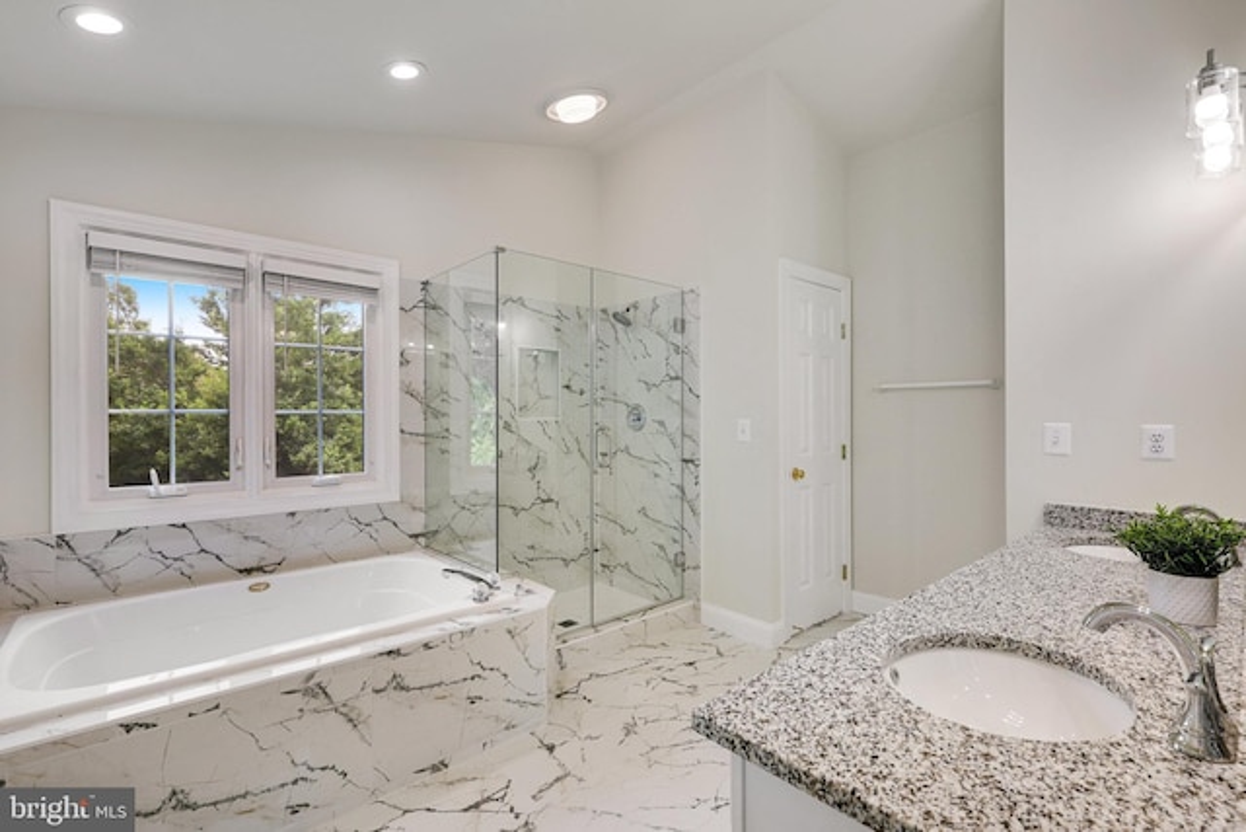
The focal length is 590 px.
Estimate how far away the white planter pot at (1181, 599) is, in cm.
119.8
